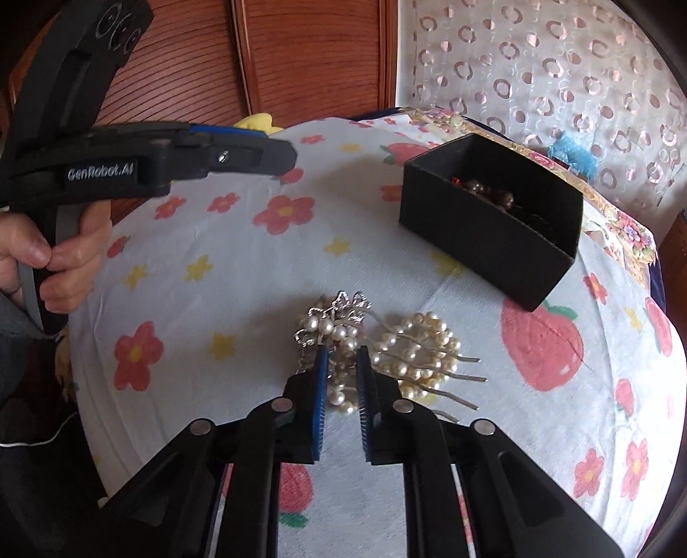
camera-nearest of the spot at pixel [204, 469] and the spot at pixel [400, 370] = spot at pixel [204, 469]
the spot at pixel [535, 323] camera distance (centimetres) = 14.6
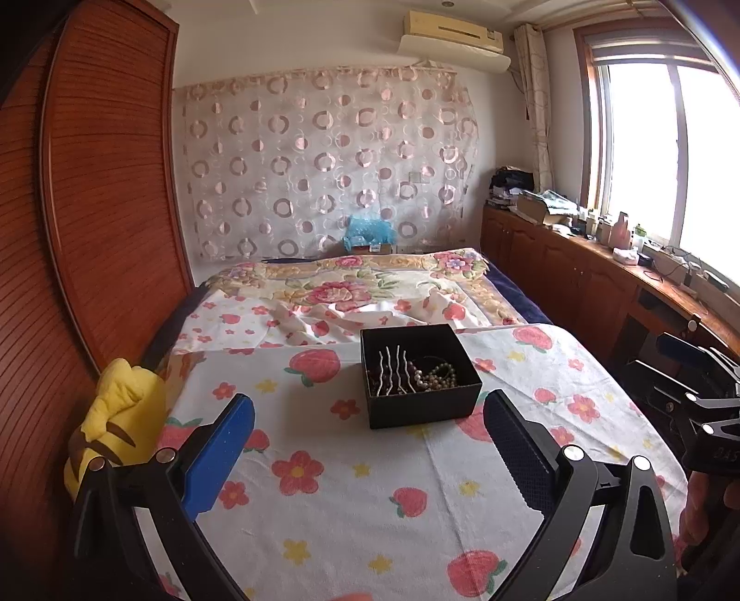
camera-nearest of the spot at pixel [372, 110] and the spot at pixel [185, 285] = spot at pixel [185, 285]
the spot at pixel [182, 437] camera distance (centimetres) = 27.4
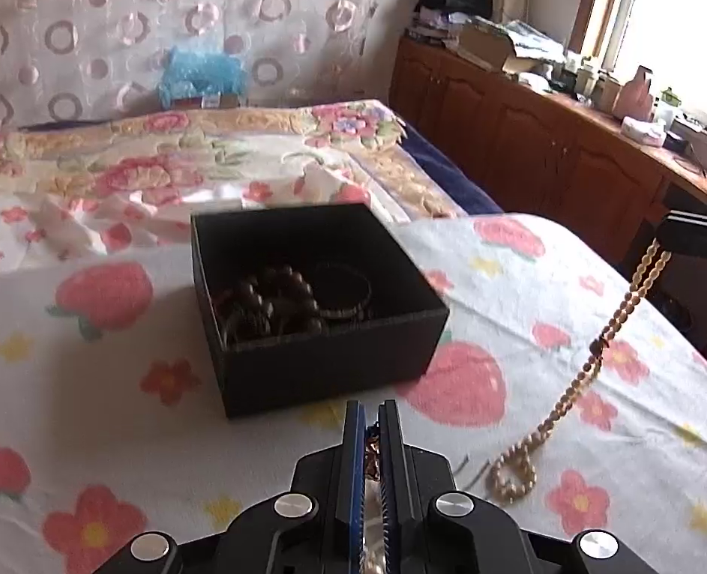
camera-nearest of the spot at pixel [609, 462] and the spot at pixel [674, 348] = spot at pixel [609, 462]
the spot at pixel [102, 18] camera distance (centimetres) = 144.7
